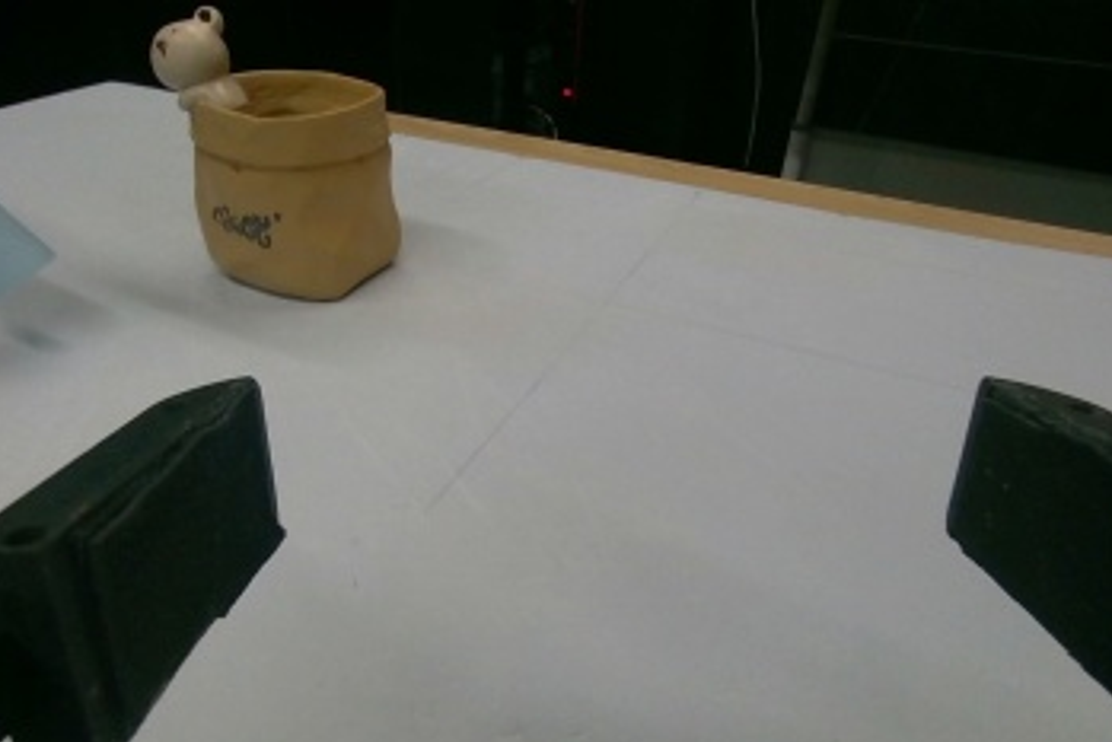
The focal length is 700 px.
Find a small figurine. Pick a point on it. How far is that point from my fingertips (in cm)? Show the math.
Where the fingertips would meet: pixel (608, 422), depth: about 11.2 cm
Small figurine: pixel (189, 55), depth: about 25.0 cm
Forward = object depth - fingertip depth = 25.0 - 11.2 = 13.8 cm
Right of the fingertips: about -14.1 cm
Down from the fingertips: about -12.5 cm
Straight-line distance = sqrt(forward^2 + right^2 + down^2) = sqrt(13.8^2 + (-14.1)^2 + (-12.5)^2) = 23.4 cm
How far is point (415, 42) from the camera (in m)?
1.38
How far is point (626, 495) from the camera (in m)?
0.20
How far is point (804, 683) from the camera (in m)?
0.16
